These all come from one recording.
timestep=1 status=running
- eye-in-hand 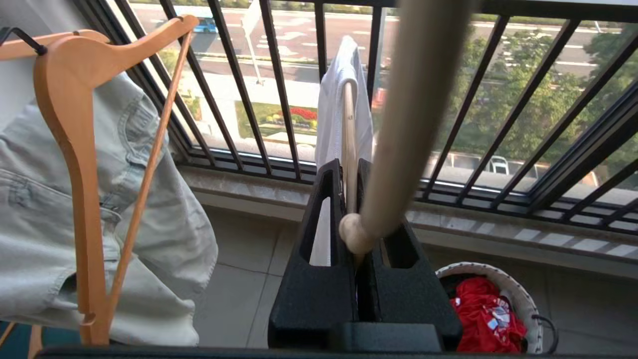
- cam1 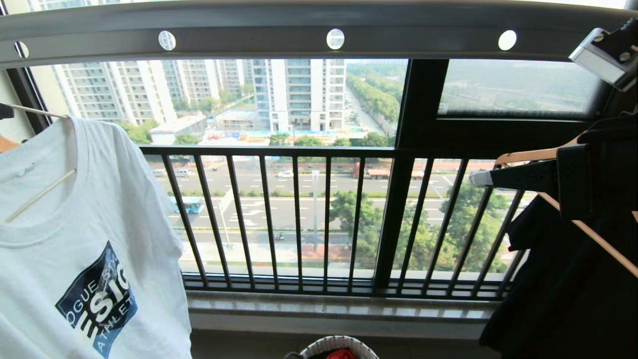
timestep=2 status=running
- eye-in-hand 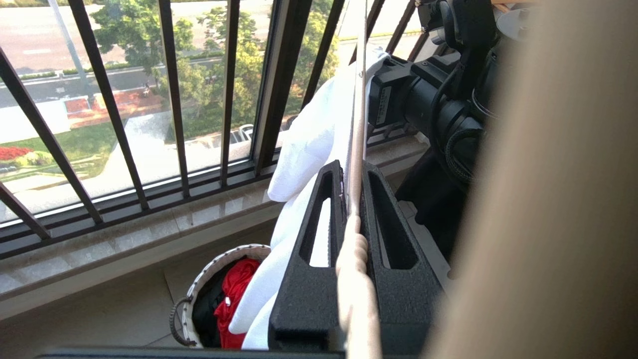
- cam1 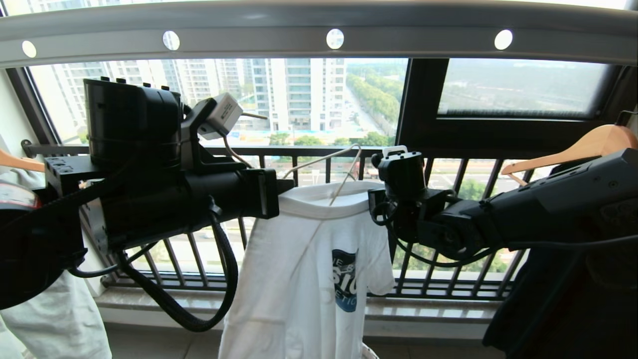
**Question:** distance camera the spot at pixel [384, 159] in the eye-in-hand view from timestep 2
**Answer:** approximately 1.299 m

